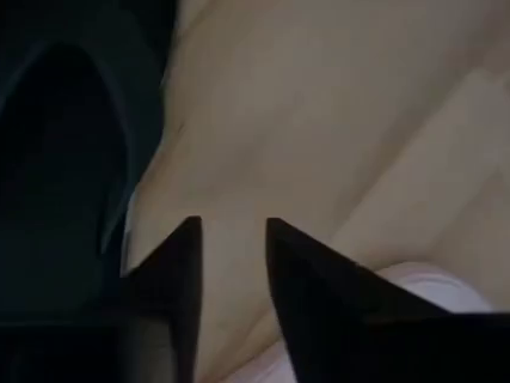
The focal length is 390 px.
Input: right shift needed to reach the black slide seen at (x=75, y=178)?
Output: No
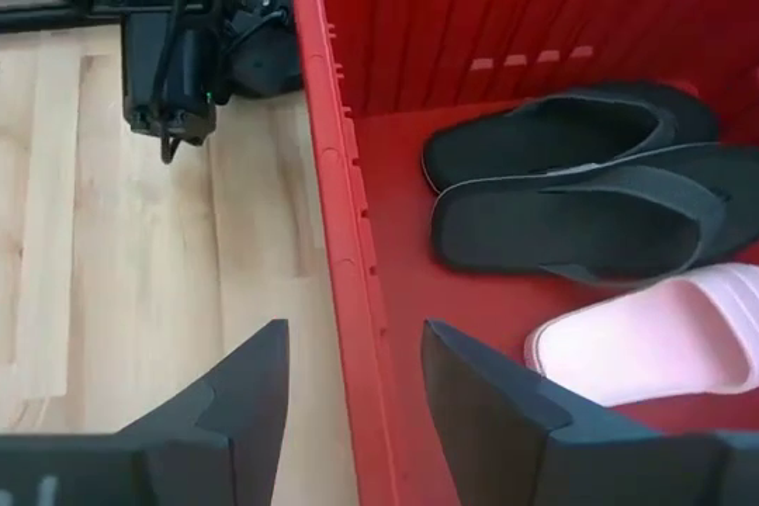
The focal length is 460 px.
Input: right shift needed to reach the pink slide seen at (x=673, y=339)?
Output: Yes
